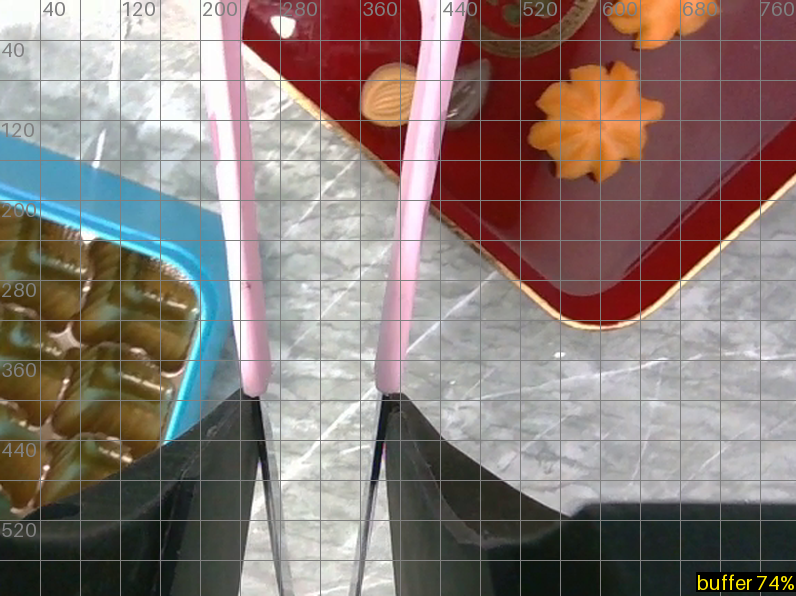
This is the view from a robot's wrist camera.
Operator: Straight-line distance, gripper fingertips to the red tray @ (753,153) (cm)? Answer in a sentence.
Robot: It's 19.9 cm.
